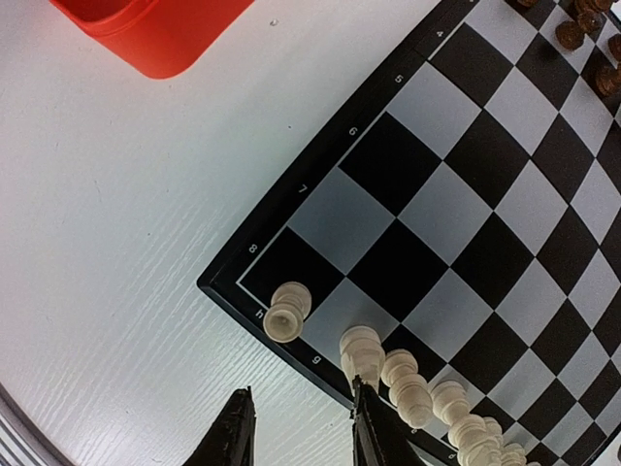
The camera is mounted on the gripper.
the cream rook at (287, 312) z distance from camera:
106 millimeters.
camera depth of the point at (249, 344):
155 millimeters.
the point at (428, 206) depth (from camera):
130 millimeters.
